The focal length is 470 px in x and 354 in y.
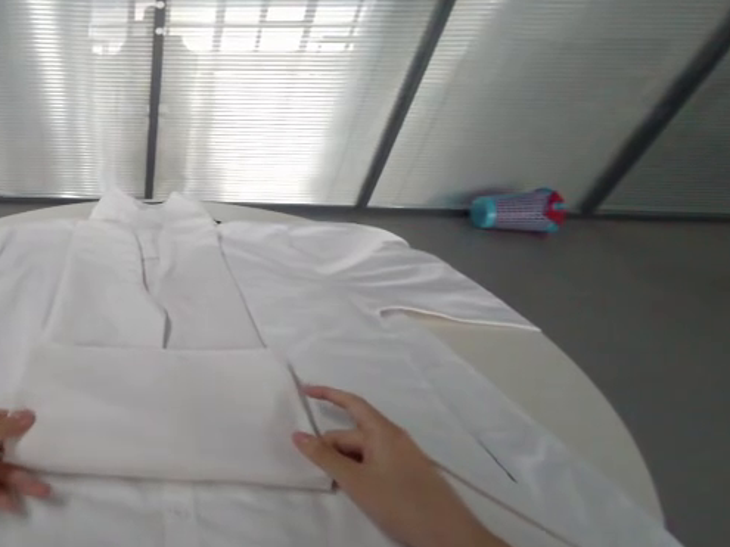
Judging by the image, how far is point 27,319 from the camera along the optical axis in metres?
0.413

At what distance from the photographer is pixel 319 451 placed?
1.251 ft

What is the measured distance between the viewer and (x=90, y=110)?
13.993 ft

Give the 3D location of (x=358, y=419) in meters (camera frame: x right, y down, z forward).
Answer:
(-0.008, 0.139, 0.394)

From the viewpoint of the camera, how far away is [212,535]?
0.321 meters

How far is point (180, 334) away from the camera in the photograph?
1.529 ft

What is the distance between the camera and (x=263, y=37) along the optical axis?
693.8cm

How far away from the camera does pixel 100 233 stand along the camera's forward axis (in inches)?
22.91

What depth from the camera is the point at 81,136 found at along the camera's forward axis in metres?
4.187

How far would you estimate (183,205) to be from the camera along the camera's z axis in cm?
70.1

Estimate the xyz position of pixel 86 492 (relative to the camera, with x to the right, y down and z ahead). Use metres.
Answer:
(-0.179, 0.209, 0.304)
